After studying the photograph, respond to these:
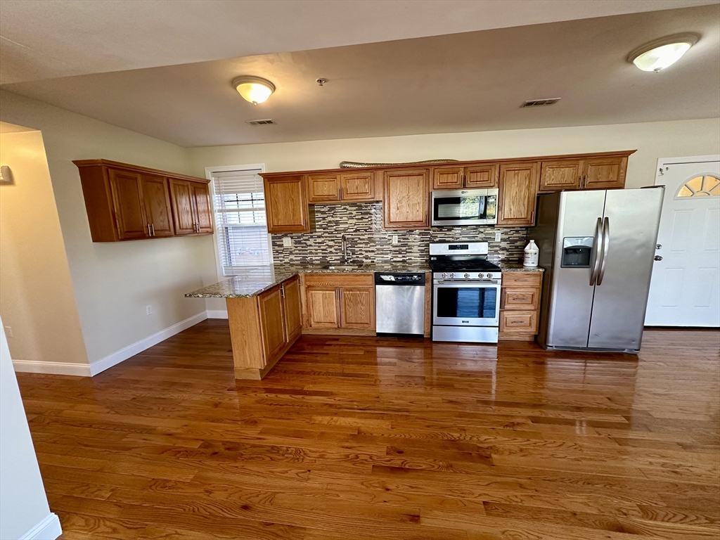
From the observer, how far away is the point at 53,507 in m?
1.53

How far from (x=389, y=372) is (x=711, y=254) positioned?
438 cm

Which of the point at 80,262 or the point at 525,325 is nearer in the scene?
the point at 80,262

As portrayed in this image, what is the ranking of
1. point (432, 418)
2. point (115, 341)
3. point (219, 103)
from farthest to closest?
point (115, 341)
point (219, 103)
point (432, 418)

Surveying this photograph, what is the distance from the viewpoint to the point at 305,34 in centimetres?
133

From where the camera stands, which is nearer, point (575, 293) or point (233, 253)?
point (575, 293)

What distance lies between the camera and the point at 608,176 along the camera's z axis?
3.27 metres

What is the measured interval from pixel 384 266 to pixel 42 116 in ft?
12.1

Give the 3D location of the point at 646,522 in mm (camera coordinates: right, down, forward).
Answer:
(1381, 1219, 1355)

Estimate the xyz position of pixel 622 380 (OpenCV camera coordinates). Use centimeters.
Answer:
(240, 101, 257)

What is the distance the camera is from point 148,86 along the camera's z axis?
7.43 feet

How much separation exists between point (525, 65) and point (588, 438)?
106 inches

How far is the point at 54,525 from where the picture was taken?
1.36m

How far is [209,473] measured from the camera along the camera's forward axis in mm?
1708

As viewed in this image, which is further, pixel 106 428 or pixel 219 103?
pixel 219 103

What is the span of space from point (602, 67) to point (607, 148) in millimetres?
1909

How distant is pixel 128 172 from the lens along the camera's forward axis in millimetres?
2998

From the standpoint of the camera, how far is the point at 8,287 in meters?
2.90

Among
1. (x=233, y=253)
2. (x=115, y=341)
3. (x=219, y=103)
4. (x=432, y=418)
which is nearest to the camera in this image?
(x=432, y=418)

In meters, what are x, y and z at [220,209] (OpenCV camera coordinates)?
(-2.19, -0.95, 4.41)

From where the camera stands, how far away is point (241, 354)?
2732mm

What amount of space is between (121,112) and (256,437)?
3.32 meters

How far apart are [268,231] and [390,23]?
3.09m
